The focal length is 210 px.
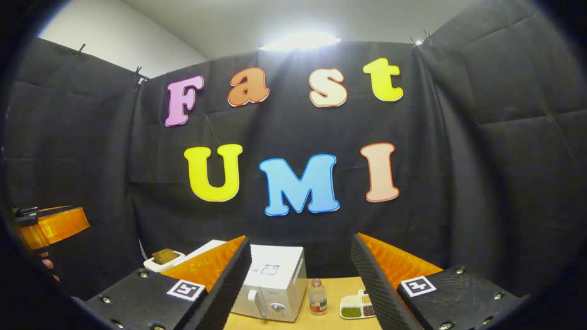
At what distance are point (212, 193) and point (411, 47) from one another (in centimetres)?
148.1

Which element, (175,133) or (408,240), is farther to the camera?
(175,133)

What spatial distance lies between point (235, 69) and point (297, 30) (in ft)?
6.46

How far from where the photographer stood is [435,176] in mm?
750

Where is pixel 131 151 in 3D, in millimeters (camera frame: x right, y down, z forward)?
(-1037, -81, 959)

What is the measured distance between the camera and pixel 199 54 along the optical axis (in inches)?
91.59

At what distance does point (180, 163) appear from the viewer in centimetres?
93.5

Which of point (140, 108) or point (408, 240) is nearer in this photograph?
point (408, 240)

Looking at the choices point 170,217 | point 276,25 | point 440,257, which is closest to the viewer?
point 440,257

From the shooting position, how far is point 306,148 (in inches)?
34.02

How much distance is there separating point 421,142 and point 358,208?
461 mm

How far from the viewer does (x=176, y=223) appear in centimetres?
91.9

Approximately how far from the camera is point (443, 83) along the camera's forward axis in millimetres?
697

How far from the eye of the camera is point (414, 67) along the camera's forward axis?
845 mm

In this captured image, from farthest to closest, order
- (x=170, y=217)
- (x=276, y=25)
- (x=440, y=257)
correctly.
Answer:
(x=276, y=25)
(x=170, y=217)
(x=440, y=257)

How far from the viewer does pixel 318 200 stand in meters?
0.83

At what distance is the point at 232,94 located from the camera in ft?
3.08

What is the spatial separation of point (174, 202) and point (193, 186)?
0.17 meters

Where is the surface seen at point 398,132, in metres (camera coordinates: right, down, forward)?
(0.480, -0.165, 0.816)

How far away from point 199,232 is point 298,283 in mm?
603

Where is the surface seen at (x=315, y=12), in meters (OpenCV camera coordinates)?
(0.258, -2.129, 1.773)

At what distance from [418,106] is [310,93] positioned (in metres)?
0.55

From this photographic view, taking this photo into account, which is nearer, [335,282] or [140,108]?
[335,282]
